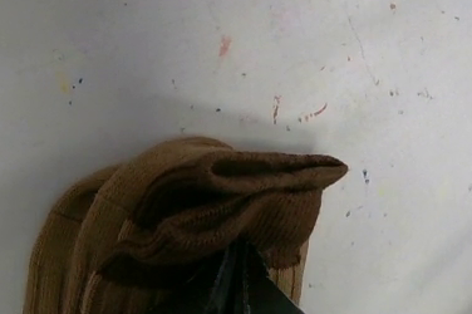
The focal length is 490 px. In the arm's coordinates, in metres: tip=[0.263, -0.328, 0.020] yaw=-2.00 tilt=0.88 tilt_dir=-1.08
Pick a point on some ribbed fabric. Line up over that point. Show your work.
Ribbed fabric: at (131, 230)
Spot straight below the gripper: (218, 239)
Gap right in the image ~ -0.036 m
Gap up in the image ~ 0.013 m
Image right, in the arm's axes = (cos(yaw), sin(yaw)) = (cos(-2.00), sin(-2.00)) = (-0.416, -0.909)
Image up, in the arm's axes = (-sin(yaw), cos(yaw)) = (0.909, -0.416)
Move = gap right * image right + gap up * image up = -0.036 * (-0.416, -0.909) + 0.013 * (0.909, -0.416) = (0.027, 0.027) m
Goal = tip + move = (0.263, -0.328) + (0.027, 0.027) = (0.290, -0.301) m
Distance to move = sqrt(0.027**2 + 0.027**2) = 0.038 m
Lined up before moving (within 0.02 m)? 0.038 >= 0.02, so no
